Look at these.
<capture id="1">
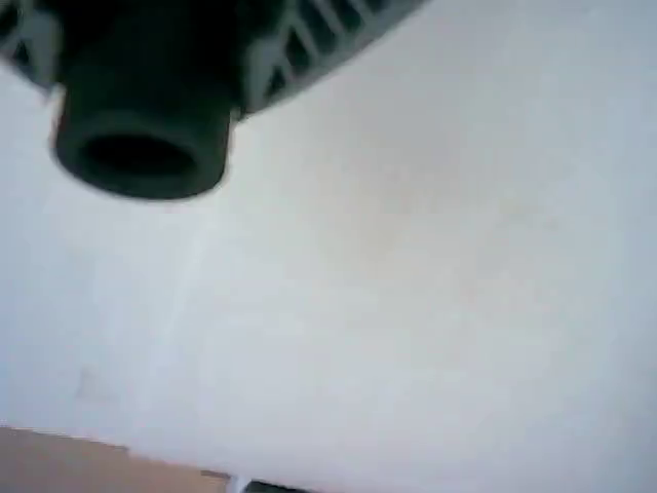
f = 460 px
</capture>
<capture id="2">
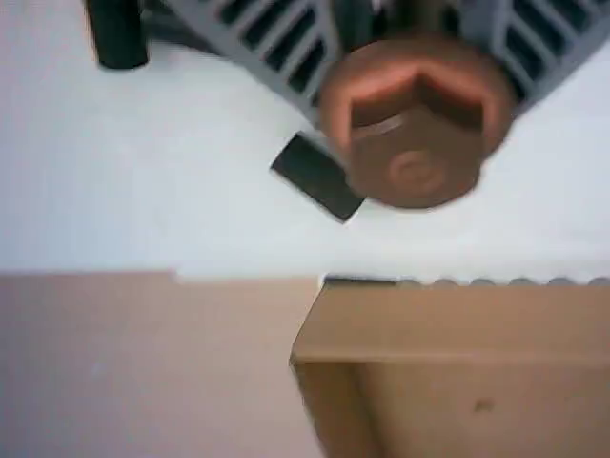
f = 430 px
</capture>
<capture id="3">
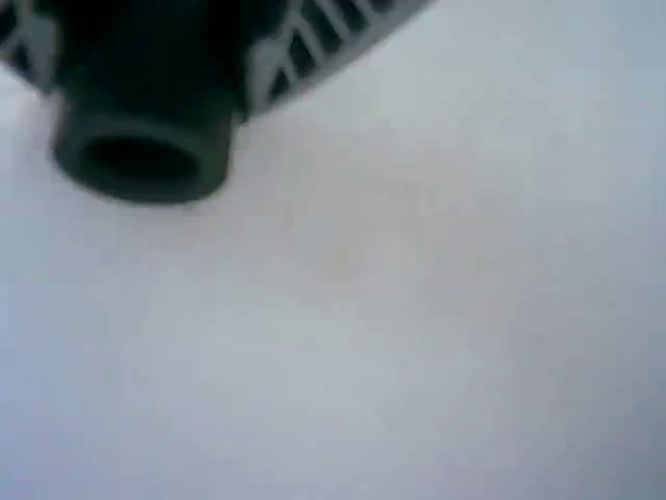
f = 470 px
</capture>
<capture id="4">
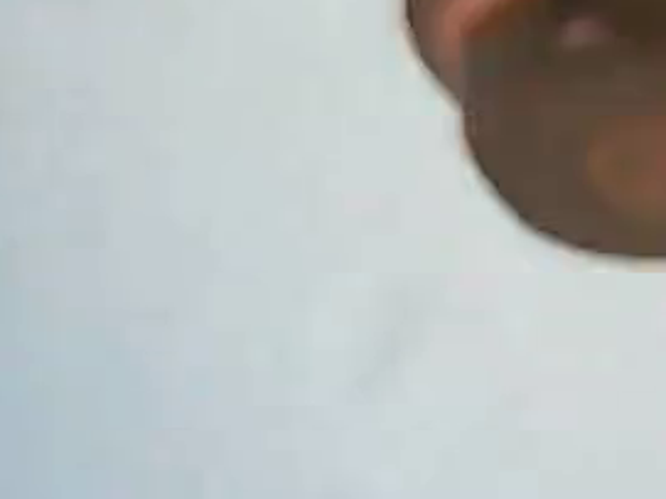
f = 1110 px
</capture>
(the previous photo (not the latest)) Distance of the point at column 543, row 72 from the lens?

The scene depth at the point at column 543, row 72 is 132 millimeters.

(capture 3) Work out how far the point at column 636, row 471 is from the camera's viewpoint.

From the lens, the point at column 636, row 471 is about 167 millimeters away.

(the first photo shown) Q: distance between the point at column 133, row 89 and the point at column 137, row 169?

The actual distance between the point at column 133, row 89 and the point at column 137, row 169 is close to 23 millimeters.

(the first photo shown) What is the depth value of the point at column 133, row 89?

The point at column 133, row 89 sits 75 millimeters from the camera.

